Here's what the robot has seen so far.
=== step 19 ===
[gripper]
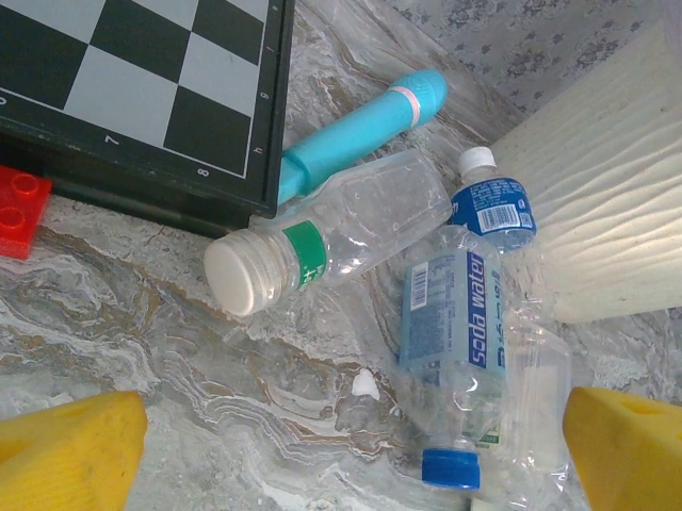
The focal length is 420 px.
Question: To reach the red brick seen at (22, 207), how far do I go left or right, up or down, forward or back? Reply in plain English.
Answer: 5.3 inches left, 0.7 inches up and 3.5 inches forward in the hand's frame.

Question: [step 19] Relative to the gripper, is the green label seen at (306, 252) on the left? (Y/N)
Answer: Y

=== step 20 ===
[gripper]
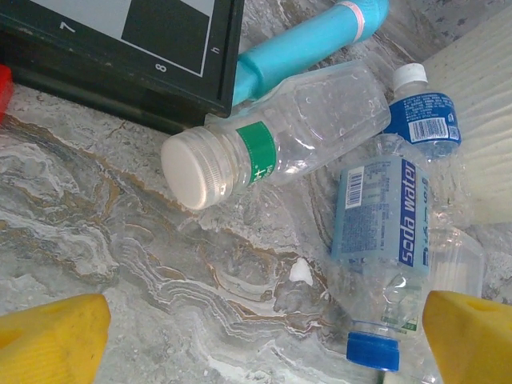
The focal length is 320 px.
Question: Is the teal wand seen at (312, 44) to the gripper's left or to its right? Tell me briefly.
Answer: right

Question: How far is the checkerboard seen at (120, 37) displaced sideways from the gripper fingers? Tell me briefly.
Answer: 2.6 inches left, more or less.

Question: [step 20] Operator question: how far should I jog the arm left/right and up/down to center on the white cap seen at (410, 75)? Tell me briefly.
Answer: 5.5 inches right and 1.7 inches up, roughly.

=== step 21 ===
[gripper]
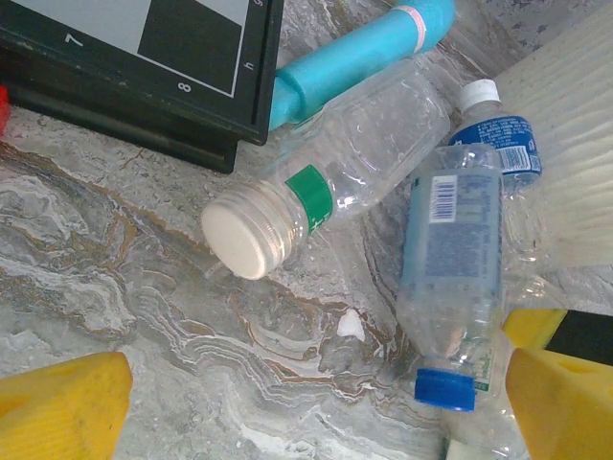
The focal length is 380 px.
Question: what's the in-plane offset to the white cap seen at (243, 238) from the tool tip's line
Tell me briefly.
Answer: Move 1.1 inches left and 0.1 inches up.

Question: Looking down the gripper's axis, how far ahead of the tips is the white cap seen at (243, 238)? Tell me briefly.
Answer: 2.6 inches ahead.

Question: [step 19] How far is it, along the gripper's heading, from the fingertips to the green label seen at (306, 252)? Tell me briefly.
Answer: The green label seen at (306, 252): 4.7 inches.

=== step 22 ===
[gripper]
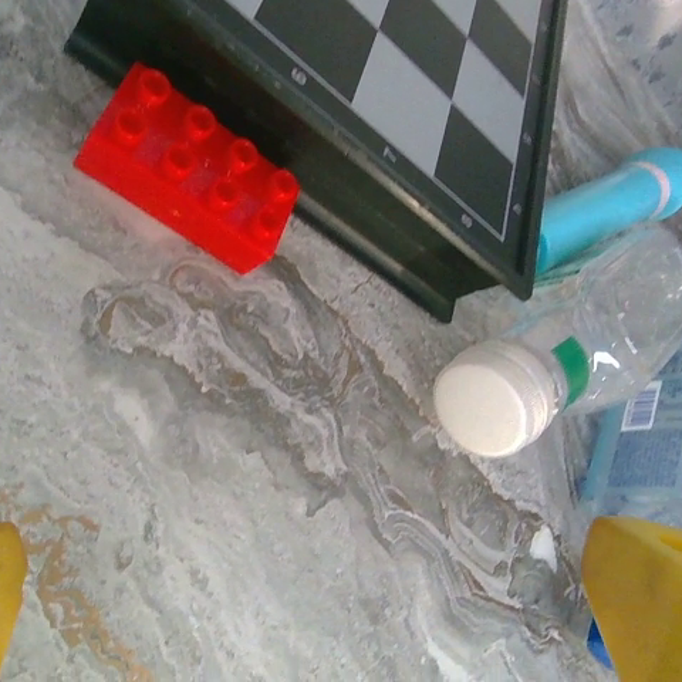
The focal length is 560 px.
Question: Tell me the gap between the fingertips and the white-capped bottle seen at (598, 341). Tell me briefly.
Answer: I estimate 6.9 inches.

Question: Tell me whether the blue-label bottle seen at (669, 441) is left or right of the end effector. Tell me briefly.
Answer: Going by the photo, right.

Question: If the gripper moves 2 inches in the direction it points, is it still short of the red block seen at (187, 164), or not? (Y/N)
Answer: Y

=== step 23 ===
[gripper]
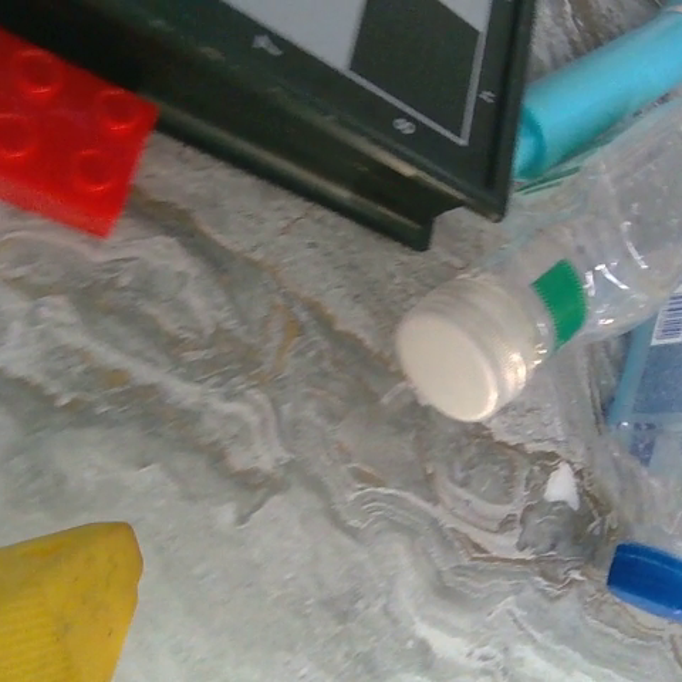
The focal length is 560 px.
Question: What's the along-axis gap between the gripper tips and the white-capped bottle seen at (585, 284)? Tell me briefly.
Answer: Close to 3.9 inches.

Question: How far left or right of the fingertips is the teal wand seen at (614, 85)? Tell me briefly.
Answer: I'd say 3.2 inches right.

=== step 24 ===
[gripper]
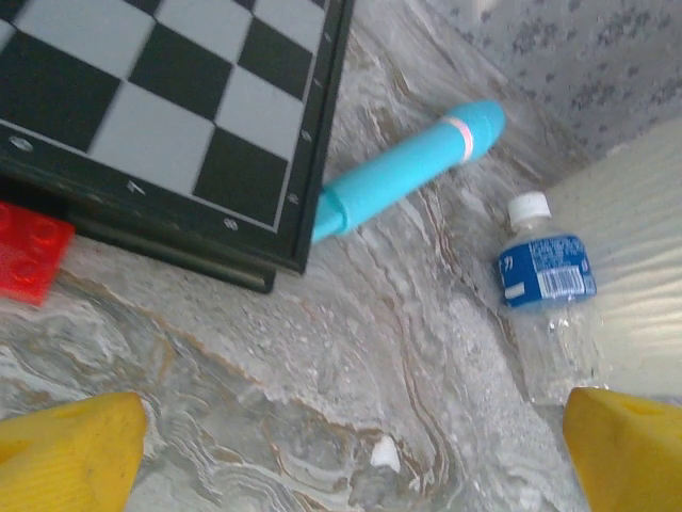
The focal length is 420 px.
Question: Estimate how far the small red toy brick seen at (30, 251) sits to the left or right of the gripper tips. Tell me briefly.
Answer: Best guess: 4.8 inches left.

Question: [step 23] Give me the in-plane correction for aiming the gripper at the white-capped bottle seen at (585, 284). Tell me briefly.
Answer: You'd go 2.1 inches right and 0.5 inches up.

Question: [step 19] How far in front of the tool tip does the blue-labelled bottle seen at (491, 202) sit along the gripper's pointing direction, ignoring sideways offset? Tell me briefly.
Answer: Approx. 9.8 inches.

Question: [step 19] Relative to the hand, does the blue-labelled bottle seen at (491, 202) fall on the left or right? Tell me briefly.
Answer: Confirmed: right.

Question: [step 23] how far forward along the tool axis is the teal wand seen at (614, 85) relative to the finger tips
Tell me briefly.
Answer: Roughly 7.2 inches ahead of the tips.

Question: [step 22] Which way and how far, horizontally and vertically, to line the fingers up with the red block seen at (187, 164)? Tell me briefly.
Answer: Shift 1.3 inches left and 1.9 inches up.

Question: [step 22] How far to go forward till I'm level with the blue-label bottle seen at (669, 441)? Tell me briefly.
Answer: Approx. 5.7 inches.

